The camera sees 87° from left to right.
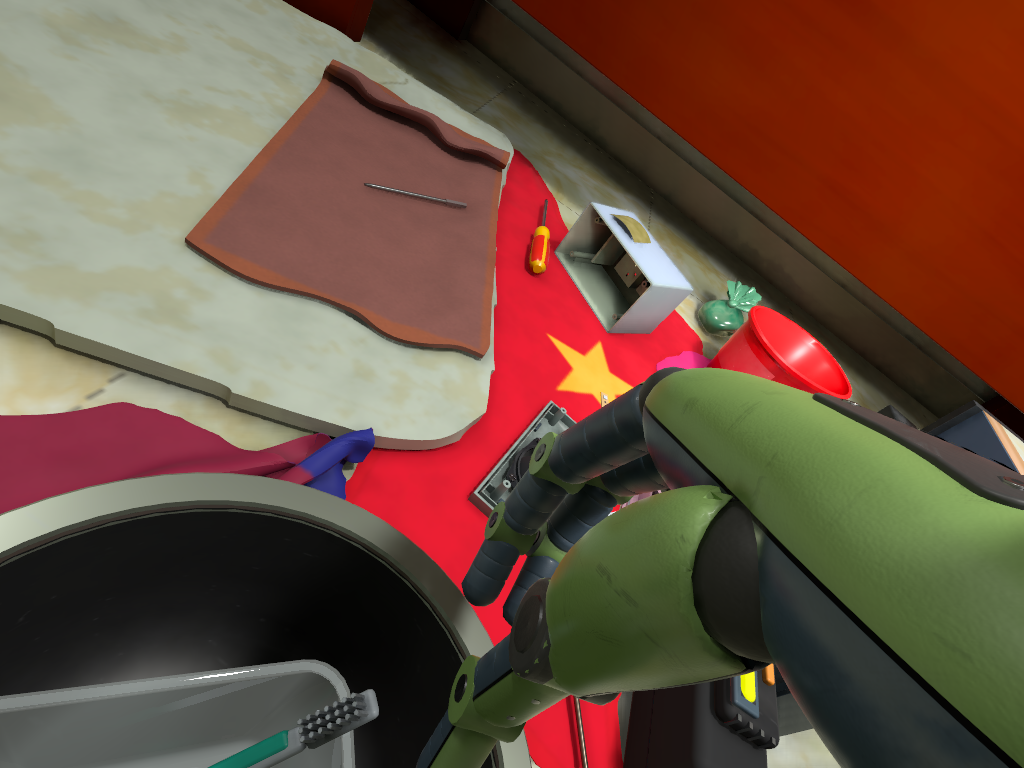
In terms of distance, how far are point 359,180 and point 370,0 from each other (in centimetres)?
46.2

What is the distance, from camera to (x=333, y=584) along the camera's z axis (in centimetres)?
26.1

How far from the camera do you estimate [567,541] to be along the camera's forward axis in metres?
0.191

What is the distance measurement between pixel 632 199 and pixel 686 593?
3.845 ft

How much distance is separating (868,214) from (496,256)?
51.8 cm

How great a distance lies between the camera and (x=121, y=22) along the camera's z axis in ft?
1.910

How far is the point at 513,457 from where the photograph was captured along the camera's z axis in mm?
489

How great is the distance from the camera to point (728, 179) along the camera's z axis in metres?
1.206

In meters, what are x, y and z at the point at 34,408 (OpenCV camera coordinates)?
(-0.284, 0.015, 0.320)

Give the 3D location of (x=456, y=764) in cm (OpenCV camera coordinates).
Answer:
(-1.5, 10.0, 14.1)

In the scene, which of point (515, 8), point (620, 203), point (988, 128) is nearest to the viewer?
point (988, 128)

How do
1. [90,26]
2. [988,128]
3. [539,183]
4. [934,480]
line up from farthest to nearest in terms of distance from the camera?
[539,183]
[988,128]
[90,26]
[934,480]

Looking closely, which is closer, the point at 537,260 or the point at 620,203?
the point at 537,260

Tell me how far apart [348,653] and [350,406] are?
0.182 m

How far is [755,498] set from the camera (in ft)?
0.244

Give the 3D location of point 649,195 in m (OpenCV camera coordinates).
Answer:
(0.313, -0.429, 1.225)

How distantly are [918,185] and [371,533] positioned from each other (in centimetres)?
82.5

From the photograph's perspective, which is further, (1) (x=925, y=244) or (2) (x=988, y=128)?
(1) (x=925, y=244)

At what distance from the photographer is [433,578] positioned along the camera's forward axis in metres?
0.239

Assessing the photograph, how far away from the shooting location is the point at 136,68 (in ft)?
1.805

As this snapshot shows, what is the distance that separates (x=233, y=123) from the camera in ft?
1.889

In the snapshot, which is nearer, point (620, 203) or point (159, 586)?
point (159, 586)

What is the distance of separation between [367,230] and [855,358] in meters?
1.178
